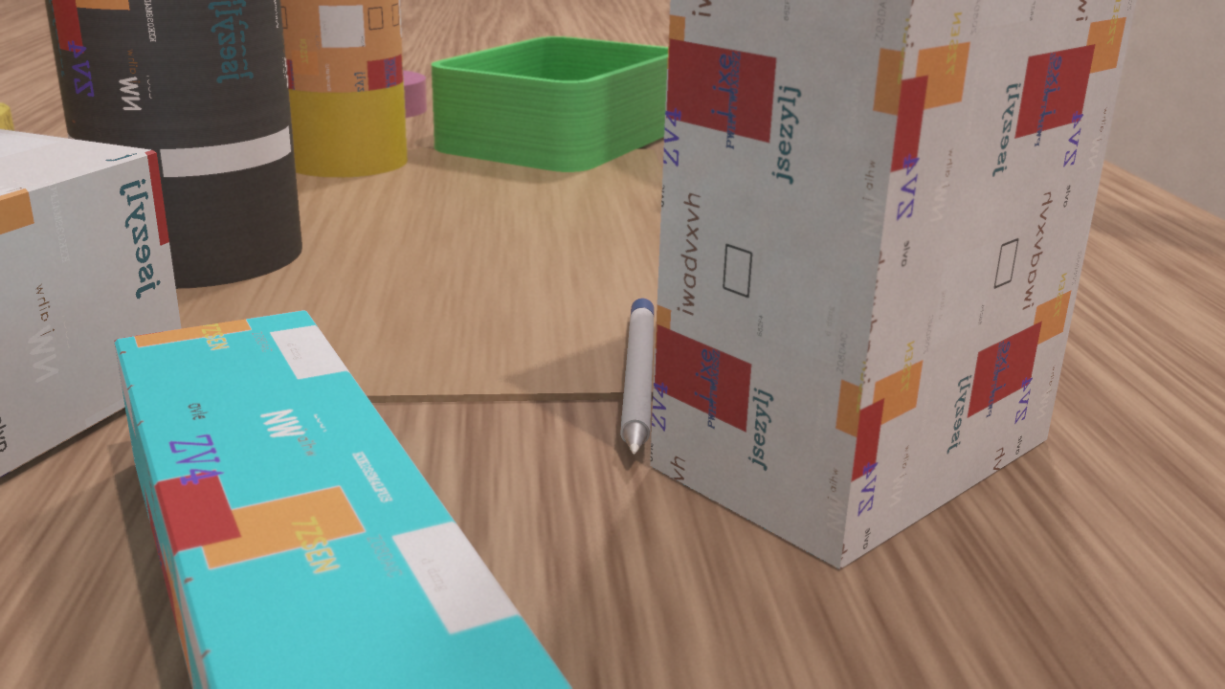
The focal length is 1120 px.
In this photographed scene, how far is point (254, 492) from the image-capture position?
0.21 m

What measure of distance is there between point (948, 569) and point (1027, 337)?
6.5 cm

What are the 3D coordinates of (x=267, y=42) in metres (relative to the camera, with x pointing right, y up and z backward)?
(-0.118, 0.104, -0.384)

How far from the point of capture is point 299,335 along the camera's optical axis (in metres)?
0.28

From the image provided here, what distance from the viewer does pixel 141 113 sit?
36.6cm

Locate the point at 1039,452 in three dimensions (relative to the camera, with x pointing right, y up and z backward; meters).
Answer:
(0.115, -0.029, -0.302)

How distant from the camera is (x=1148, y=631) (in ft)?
0.76

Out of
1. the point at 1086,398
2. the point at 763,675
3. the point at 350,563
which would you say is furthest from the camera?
the point at 1086,398

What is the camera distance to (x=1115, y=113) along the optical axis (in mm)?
3056

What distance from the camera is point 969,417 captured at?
26.9 cm

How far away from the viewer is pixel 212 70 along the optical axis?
0.37 m

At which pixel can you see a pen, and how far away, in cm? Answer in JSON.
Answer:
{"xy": [638, 376], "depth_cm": 31.6}

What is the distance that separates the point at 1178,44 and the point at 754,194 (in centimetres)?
317.9

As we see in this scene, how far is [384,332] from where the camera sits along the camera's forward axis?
36.0 cm

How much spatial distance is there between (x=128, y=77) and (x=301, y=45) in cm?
15.3

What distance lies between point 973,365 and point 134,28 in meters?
0.28

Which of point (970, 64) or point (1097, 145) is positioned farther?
point (1097, 145)

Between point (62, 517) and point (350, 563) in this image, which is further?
point (62, 517)
